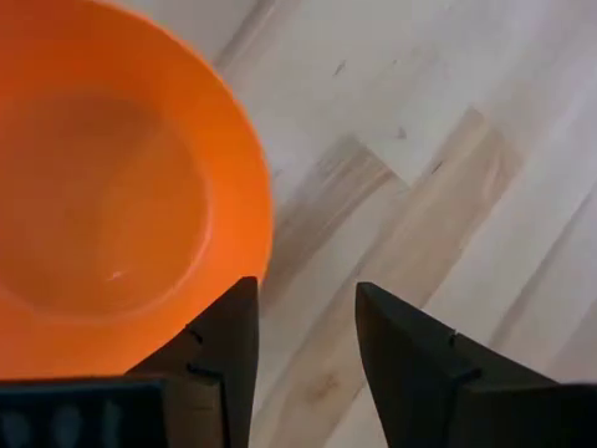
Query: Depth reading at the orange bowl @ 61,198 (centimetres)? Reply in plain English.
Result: It's roughly 14.7 cm from the lens.
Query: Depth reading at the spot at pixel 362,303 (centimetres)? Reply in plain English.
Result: It's roughly 9.7 cm from the lens.
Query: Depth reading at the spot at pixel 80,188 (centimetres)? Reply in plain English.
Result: It's roughly 14.9 cm from the lens.
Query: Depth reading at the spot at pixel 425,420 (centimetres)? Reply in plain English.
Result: It's roughly 6.9 cm from the lens.
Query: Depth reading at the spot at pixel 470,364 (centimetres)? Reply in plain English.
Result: It's roughly 6.5 cm from the lens.
